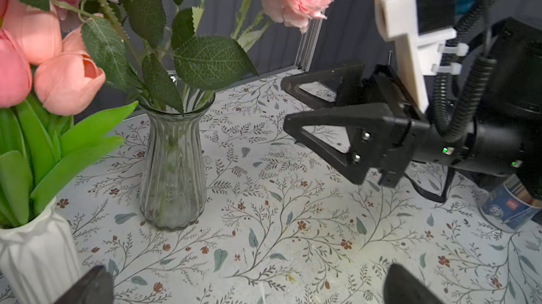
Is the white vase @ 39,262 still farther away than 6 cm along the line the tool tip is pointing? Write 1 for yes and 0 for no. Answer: 1
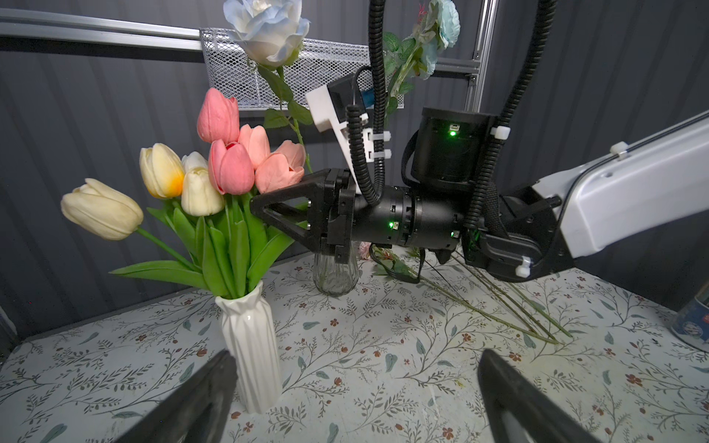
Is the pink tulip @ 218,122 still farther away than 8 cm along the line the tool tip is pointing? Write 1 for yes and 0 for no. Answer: 1
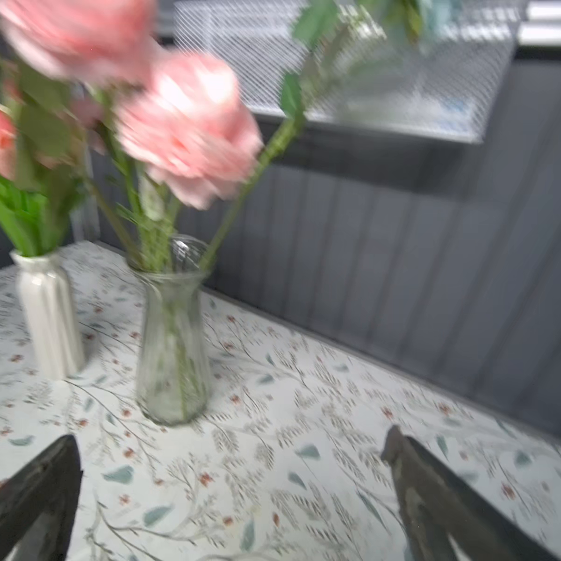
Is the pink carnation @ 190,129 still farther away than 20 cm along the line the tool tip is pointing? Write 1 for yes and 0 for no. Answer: 0
